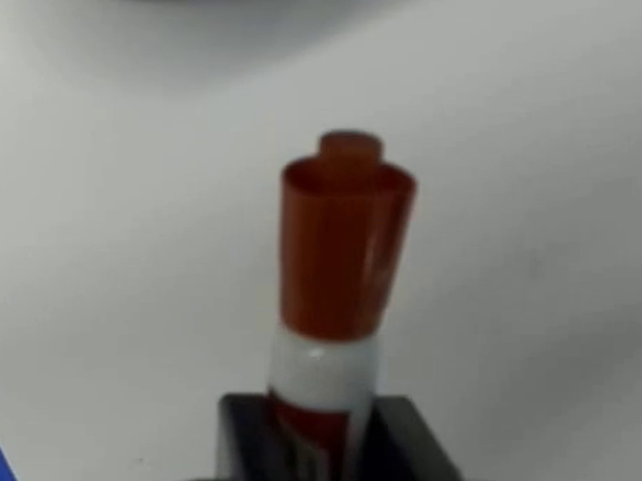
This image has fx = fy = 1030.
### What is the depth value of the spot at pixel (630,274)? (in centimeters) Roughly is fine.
31 centimeters

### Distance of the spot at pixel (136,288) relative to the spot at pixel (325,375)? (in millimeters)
133 millimeters

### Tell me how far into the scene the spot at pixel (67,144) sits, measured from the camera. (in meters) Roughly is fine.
0.27 meters

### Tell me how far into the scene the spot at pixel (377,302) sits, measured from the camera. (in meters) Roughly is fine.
0.16 meters

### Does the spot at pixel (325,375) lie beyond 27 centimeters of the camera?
no

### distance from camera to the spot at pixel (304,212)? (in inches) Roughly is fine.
6 inches

